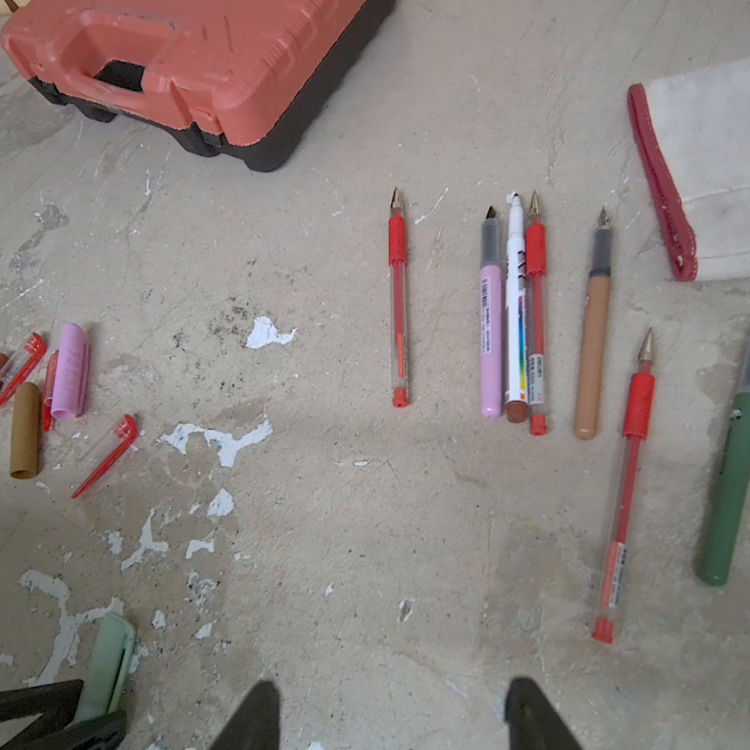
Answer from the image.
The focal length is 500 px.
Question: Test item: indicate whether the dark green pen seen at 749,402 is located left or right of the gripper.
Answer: right

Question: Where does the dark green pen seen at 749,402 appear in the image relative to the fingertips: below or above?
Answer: above

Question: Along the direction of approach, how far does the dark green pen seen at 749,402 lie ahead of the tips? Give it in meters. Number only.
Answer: 0.136

